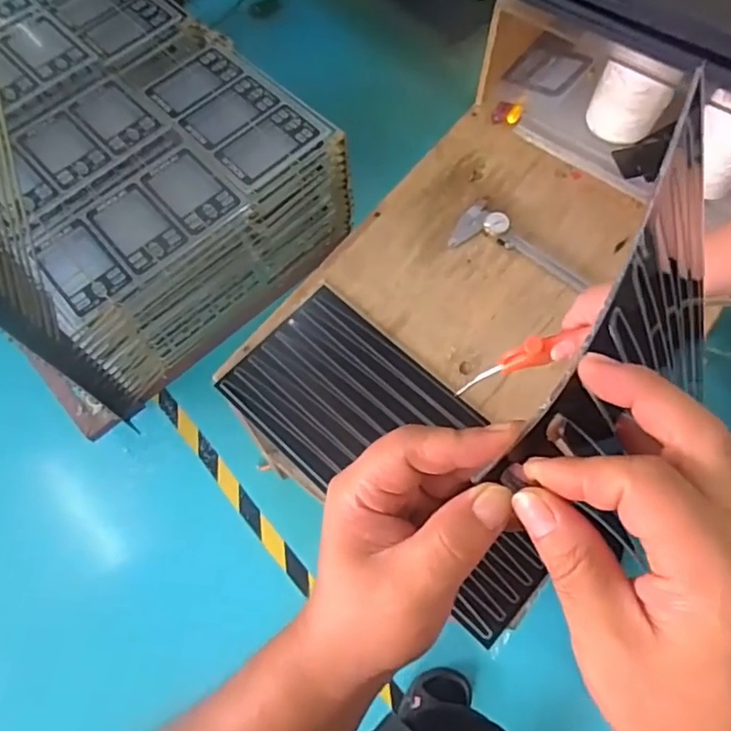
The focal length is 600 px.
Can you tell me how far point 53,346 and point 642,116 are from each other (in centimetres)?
95.3

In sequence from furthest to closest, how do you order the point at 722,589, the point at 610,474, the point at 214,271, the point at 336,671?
the point at 214,271 → the point at 336,671 → the point at 610,474 → the point at 722,589

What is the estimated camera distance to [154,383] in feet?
4.105

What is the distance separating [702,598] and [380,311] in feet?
2.240

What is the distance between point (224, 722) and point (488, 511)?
16.3 centimetres

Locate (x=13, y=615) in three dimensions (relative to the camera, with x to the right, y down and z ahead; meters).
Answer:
(-0.819, 0.581, 1.381)

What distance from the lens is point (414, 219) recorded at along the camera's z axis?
897 millimetres

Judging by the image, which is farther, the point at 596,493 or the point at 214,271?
the point at 214,271

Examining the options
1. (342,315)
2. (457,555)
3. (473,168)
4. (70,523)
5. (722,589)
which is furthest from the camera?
(70,523)

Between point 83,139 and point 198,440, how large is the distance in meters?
0.685

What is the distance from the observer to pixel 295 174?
44.53 inches

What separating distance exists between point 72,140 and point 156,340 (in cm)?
44.5

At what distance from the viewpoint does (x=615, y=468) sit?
0.207m

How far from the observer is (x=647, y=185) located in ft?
2.954

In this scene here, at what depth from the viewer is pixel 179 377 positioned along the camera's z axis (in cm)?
131.3

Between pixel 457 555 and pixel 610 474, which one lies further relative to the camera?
pixel 457 555

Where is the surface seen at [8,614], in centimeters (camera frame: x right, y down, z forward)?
(-82.7, 57.4, 137.0)

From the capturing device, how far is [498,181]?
92.8 centimetres

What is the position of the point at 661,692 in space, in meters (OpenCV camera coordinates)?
(0.092, 0.102, 0.193)

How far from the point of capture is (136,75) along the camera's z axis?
4.154 ft

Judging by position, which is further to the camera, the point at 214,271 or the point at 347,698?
the point at 214,271

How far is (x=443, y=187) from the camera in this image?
0.919 meters

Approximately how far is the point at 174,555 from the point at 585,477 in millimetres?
1595
